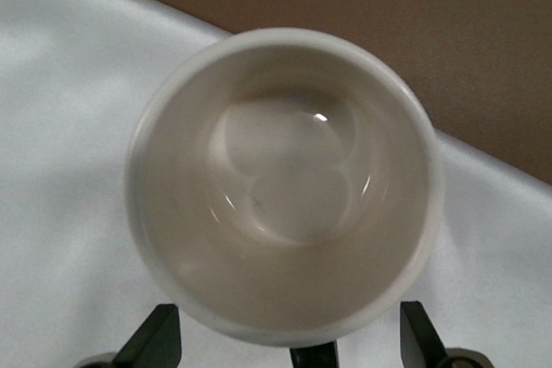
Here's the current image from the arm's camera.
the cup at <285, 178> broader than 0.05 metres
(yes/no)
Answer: yes
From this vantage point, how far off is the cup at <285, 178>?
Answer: roughly 20.6 centimetres
